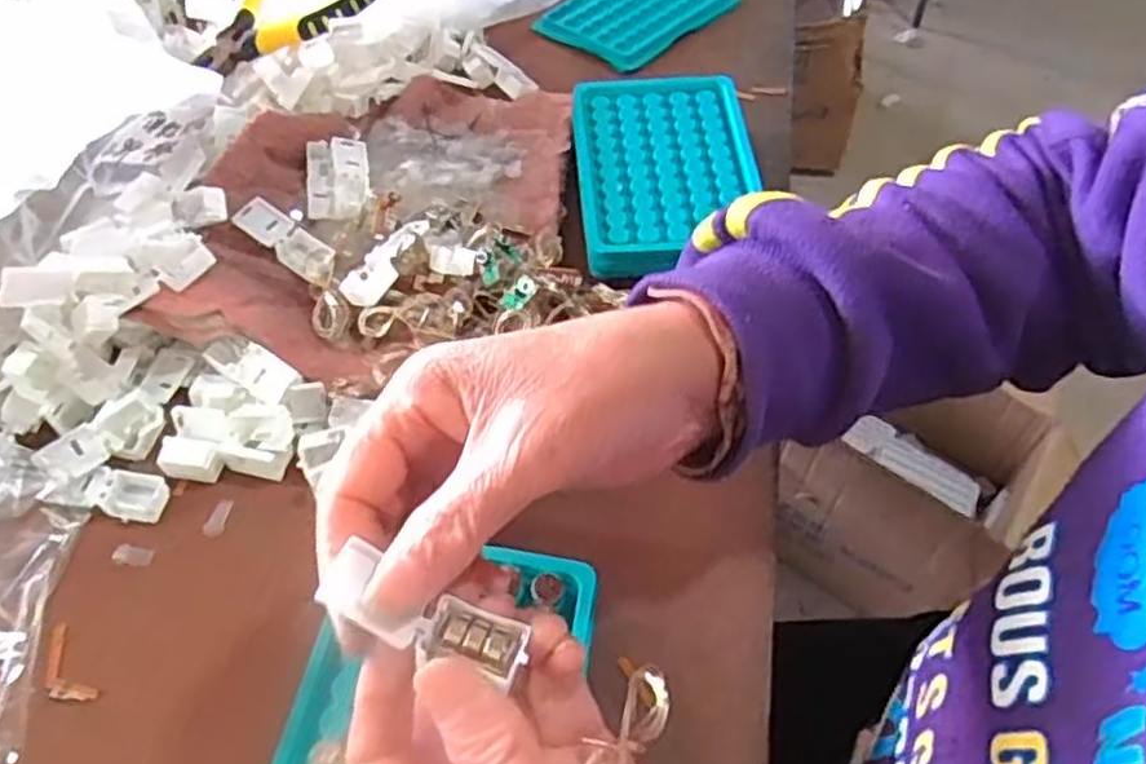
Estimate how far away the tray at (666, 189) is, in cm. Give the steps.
Edges: (634, 78), (634, 280)
Physical span ≈ 11.6 cm
Span in pixels = 280 − 78 = 202 px
Focal length ≈ 860 px
Depth = focal length × physical span / span in pixels = 860 × 11.6 / 202 = 49.4 cm
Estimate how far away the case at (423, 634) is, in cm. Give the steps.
Edges: (325, 570), (523, 670)
Physical span ≈ 5.7 cm
Span in pixels = √((523 − 325)² + (670 − 570)²) = 222 px
Depth = focal length × physical span / span in pixels = 860 × 5.7 / 222 = 22.1 cm
